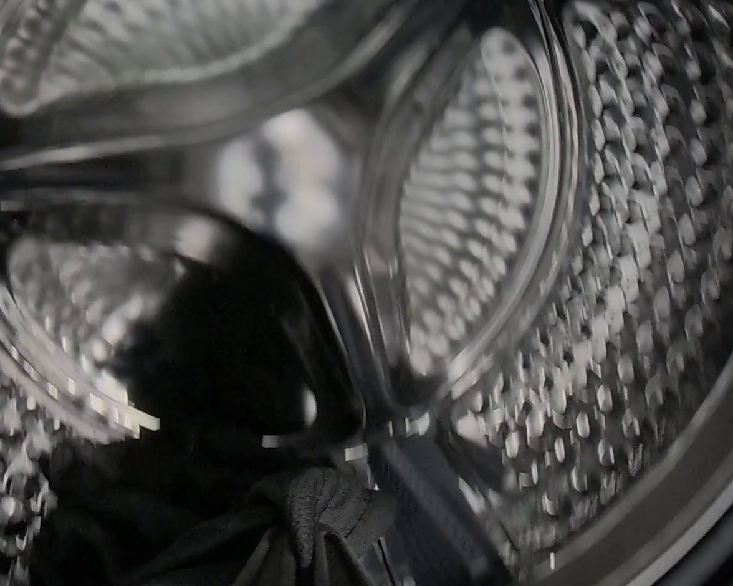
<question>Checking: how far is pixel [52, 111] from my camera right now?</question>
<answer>The camera is 5.2 in from pixel [52, 111].</answer>
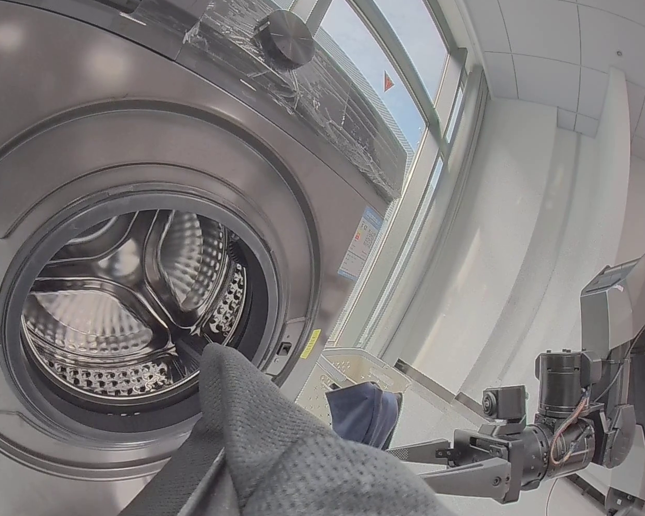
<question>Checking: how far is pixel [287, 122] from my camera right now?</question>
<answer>The camera is 10.6 in from pixel [287, 122].</answer>
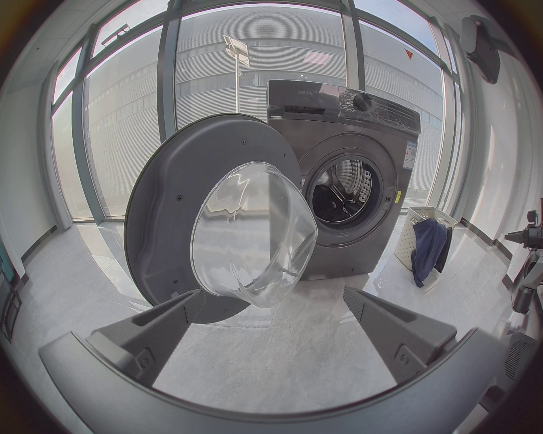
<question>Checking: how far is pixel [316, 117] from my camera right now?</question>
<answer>The camera is 14.7 in from pixel [316, 117].</answer>
